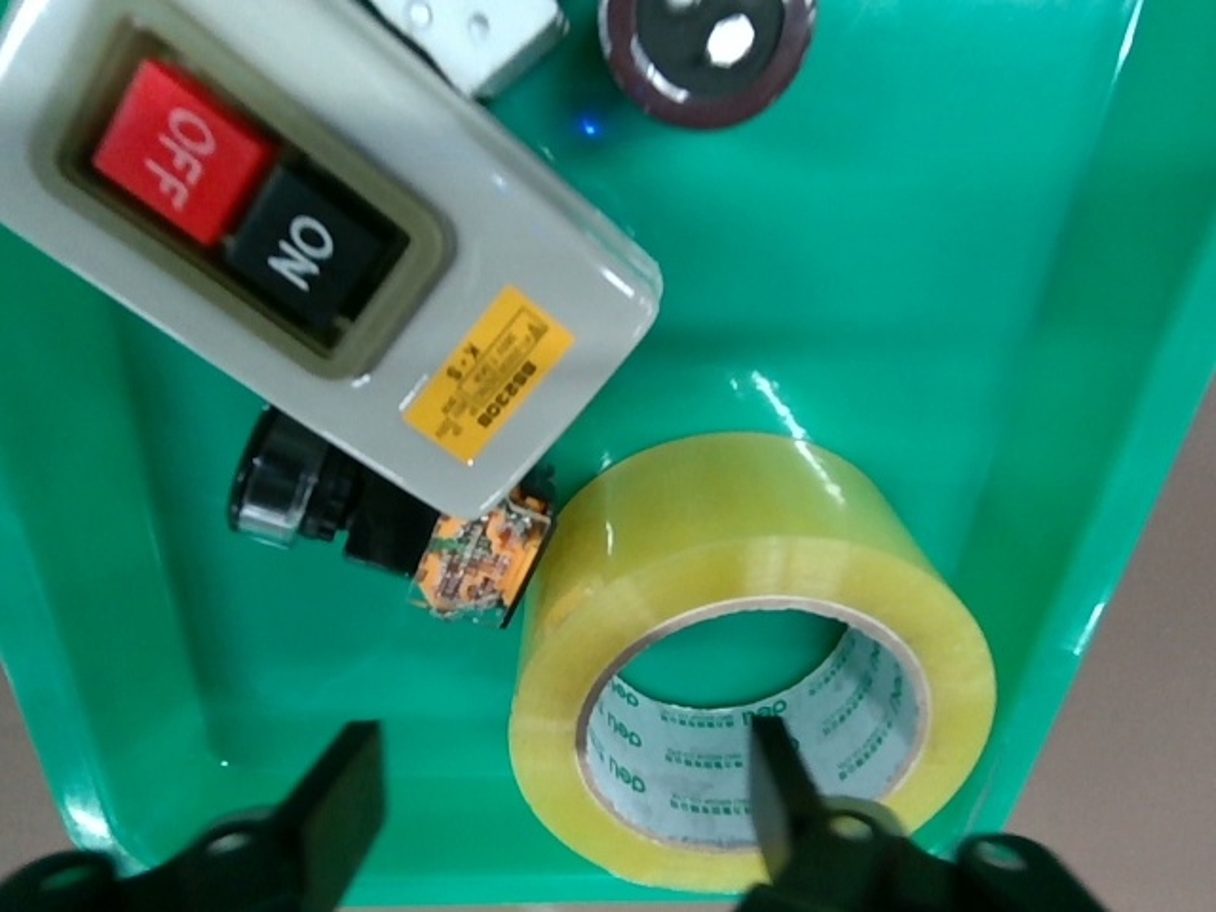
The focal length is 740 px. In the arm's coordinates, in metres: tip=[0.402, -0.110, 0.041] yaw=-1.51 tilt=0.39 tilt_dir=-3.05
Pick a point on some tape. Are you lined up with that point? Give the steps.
Tape: pixel (698, 531)
Spot straight below the gripper: (567, 738)
Offset right in the image ≈ 0.029 m
Offset up in the image ≈ 0.047 m
Image right, in the arm's axes = (cos(yaw), sin(yaw)) = (cos(-1.51), sin(-1.51)) = (0.061, -0.998)
Image up, in the arm's axes = (-sin(yaw), cos(yaw)) = (0.998, 0.061)
Move = offset right · image right + offset up · image up = 0.029 · (0.061, -0.998) + 0.047 · (0.998, 0.061) = (0.049, -0.026) m
Target = tip + move = (0.402, -0.110) + (0.049, -0.026) = (0.451, -0.136) m
Length of the move = √(0.049² + (-0.026)²) = 0.055 m
Lined up (within 0.02 m)? 0.055 ≥ 0.02, so no
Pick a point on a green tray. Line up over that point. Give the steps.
Green tray: pixel (939, 266)
Spot straight below the gripper: (567, 738)
Offset right in the image ≈ 0.086 m
Offset up in the image ≈ 0.093 m
Image right, in the arm's axes = (cos(yaw), sin(yaw)) = (cos(-1.51), sin(-1.51)) = (0.061, -0.998)
Image up, in the arm's axes = (-sin(yaw), cos(yaw)) = (0.998, 0.061)
Move = offset right · image right + offset up · image up = 0.086 · (0.061, -0.998) + 0.093 · (0.998, 0.061) = (0.098, -0.080) m
Target = tip + move = (0.402, -0.110) + (0.098, -0.080) = (0.500, -0.190) m
Length of the move = √(0.098² + (-0.080)²) = 0.127 m
Lined up before the move (within 0.02 m)? 0.127 ≥ 0.02, so no
